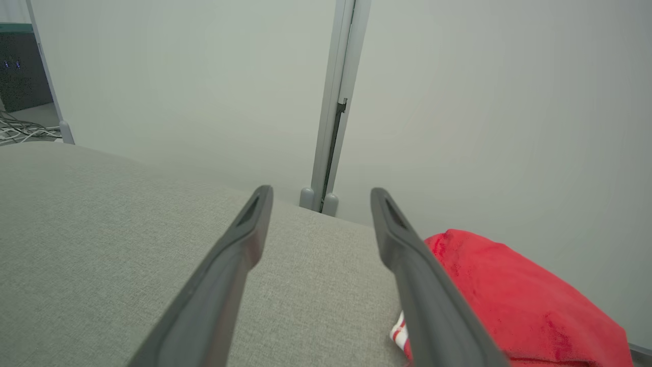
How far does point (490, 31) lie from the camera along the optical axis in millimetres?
460

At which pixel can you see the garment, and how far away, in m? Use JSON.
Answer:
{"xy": [509, 291], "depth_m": 0.227}

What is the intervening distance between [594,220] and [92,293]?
908 millimetres

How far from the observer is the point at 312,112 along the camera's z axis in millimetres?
630

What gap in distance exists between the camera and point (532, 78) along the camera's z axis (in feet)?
1.555

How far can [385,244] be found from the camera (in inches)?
3.38

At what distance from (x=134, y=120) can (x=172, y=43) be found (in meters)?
0.317

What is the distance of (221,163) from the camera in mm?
777

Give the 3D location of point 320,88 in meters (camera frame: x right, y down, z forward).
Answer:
(-0.010, -0.223, 0.598)

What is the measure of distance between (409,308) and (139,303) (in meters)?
0.262

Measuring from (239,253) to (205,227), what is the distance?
0.968 feet

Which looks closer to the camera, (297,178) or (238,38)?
(238,38)

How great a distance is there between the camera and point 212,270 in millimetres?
67

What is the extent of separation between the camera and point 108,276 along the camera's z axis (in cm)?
24.3

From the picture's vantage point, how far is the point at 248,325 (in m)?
0.226

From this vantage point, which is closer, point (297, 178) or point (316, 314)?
point (316, 314)

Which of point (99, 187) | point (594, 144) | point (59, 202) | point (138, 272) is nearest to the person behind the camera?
point (138, 272)

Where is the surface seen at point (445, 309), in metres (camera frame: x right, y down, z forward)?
(0.030, 0.032, 0.061)
